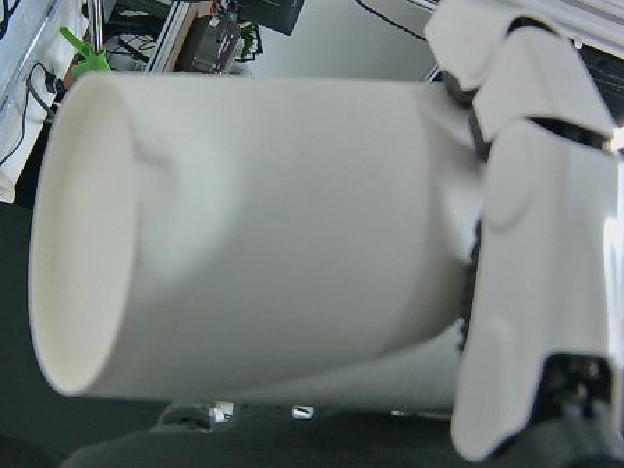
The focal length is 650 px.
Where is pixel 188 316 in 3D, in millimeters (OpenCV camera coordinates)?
(-27, 18, 142)

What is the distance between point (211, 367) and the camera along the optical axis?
0.152 metres

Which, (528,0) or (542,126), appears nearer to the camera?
(542,126)

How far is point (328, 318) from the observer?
0.136 metres

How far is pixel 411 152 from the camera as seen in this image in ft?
0.378

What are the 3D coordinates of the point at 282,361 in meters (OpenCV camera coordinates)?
(-0.007, 0.030, 0.151)

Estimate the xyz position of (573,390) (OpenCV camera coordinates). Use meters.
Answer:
(0.033, 0.020, 0.084)

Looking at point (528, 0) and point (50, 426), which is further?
point (528, 0)

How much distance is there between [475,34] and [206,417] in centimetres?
9.4

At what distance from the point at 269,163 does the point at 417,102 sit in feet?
0.123

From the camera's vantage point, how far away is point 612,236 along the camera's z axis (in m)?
0.088

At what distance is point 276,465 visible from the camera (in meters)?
0.100

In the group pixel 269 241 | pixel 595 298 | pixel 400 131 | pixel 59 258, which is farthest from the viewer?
pixel 59 258

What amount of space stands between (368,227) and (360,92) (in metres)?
0.026

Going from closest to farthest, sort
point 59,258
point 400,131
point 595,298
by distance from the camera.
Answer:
point 595,298
point 400,131
point 59,258

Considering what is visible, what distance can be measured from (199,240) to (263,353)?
3.8cm

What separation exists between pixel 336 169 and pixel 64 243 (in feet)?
0.259

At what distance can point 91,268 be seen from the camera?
153 mm

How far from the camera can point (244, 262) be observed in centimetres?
14.0

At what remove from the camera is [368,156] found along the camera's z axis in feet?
0.405

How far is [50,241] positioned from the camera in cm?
17.6

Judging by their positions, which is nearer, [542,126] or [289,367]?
[542,126]

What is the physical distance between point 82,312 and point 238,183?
0.059 meters
